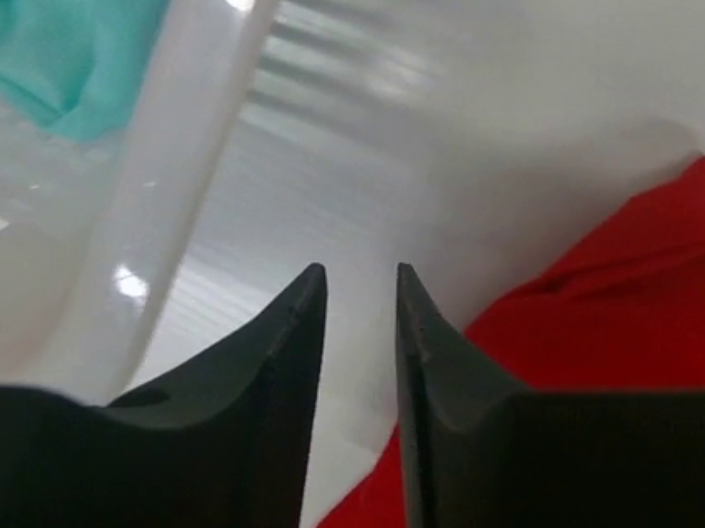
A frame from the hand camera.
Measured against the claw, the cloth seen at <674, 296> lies right.
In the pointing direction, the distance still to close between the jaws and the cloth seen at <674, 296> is 1.7cm.
